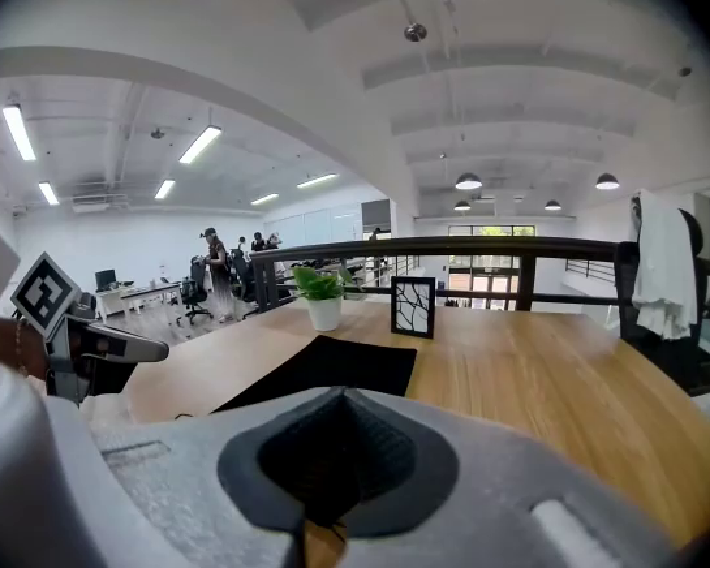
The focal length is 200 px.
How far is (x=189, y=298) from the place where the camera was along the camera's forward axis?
2.76 metres

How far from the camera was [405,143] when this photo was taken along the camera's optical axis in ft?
12.66

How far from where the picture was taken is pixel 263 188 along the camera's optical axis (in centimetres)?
524.8

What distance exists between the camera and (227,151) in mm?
3234

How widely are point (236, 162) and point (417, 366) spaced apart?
17.476 ft

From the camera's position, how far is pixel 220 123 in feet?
7.86

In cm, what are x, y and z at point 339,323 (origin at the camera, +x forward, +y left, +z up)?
(59.5, 4.7, -12.2)

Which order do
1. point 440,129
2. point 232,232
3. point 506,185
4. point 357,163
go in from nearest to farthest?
point 357,163
point 440,129
point 506,185
point 232,232

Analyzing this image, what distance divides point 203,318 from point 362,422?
13.271ft

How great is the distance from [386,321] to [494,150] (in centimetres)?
527.7

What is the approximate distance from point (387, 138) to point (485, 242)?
3.80 metres

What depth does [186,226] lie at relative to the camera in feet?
14.32

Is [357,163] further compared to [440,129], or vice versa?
[440,129]

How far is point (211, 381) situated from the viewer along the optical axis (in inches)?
11.86

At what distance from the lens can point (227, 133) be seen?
269.8cm

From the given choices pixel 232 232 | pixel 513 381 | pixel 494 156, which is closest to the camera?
pixel 513 381

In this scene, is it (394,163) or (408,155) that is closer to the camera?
(394,163)

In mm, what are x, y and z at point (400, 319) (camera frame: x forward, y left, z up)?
(496, -118, -91)

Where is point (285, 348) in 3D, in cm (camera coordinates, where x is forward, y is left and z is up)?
(44.4, 16.6, -15.6)

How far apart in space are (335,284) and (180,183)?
233.43 inches

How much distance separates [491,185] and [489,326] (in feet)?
20.55

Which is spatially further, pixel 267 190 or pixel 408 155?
pixel 267 190

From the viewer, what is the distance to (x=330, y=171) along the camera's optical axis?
15.411ft
